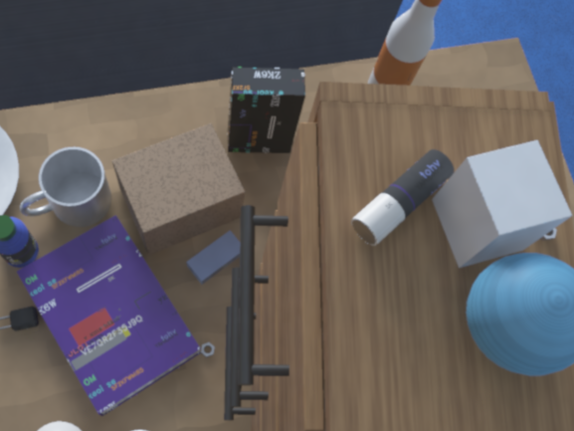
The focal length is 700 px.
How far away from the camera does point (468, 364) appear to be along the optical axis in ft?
1.345

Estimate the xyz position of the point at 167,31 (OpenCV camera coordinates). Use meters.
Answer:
(-0.256, -0.395, 1.496)

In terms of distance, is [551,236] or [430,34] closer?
[551,236]

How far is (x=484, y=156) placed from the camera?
0.387 meters

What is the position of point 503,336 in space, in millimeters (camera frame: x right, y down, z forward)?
(112, 63, 366)

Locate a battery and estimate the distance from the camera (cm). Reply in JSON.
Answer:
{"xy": [403, 197], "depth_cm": 41.9}

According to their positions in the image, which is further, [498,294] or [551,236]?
[551,236]

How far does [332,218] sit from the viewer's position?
0.432m

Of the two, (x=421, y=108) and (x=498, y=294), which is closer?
(x=498, y=294)

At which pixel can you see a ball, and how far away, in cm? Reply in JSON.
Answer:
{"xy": [531, 314], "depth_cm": 35.8}

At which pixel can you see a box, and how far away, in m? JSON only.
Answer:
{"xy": [265, 108], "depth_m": 0.889}

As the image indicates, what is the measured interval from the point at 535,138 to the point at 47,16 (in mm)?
1147

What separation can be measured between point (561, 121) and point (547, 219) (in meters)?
1.725

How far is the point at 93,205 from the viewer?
893mm

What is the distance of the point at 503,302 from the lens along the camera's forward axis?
0.366 meters

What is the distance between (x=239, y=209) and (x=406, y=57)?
0.992 feet

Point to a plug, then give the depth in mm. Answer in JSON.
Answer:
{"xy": [21, 319], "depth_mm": 872}

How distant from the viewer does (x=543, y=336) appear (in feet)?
1.173

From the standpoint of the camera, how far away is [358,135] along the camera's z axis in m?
0.454

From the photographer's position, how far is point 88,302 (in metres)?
0.874

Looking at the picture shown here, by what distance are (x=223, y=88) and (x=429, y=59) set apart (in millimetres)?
325
